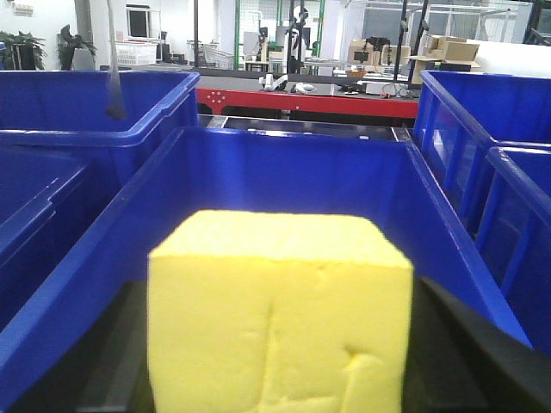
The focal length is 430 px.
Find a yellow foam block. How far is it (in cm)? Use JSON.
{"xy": [278, 311], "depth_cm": 8.2}
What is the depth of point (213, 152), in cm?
64.2
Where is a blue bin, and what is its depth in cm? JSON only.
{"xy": [381, 181], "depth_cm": 64.7}
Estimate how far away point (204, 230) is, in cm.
9.3
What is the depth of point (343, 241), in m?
0.091
